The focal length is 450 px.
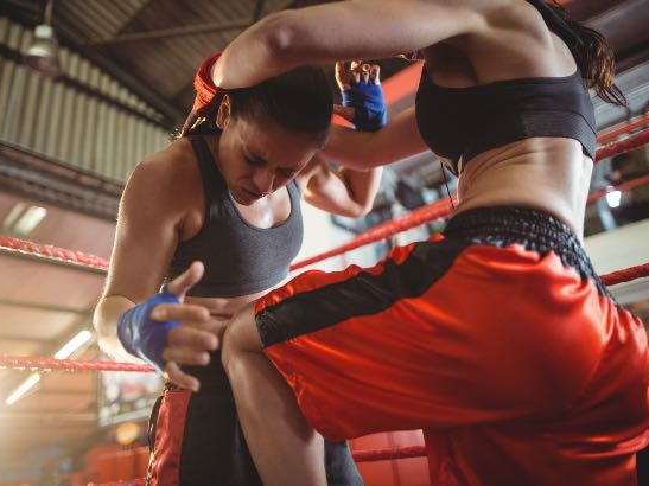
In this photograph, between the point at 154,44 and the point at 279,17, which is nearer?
the point at 279,17

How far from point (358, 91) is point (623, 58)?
9.42ft

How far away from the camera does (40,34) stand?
431cm

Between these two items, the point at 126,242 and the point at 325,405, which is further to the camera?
the point at 126,242

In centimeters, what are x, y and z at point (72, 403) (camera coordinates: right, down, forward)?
(-455, 290, 801)

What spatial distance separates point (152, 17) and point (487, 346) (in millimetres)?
5924

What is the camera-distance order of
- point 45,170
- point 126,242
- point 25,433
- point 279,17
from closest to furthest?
1. point 279,17
2. point 126,242
3. point 45,170
4. point 25,433

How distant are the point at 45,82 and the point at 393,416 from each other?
20.2 ft

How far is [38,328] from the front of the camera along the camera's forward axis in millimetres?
6458

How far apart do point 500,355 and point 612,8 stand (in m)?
3.17

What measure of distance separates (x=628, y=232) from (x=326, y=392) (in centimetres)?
445

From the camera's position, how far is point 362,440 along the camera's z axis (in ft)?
11.4

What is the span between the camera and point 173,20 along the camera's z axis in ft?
17.4

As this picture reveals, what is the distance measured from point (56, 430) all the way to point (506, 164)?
29.5ft

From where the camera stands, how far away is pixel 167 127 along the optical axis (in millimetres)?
6576

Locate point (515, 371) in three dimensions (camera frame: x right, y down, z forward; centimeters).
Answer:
(25, 17, 59)

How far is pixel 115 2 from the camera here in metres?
5.14

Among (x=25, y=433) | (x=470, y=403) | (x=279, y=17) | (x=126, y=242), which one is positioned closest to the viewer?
(x=470, y=403)

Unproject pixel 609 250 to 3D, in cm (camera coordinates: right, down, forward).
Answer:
(264, 7, 425)

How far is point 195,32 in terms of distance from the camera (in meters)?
5.12

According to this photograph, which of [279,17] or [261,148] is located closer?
[279,17]

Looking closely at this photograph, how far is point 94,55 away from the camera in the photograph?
5785mm

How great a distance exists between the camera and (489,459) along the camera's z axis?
0.67 meters
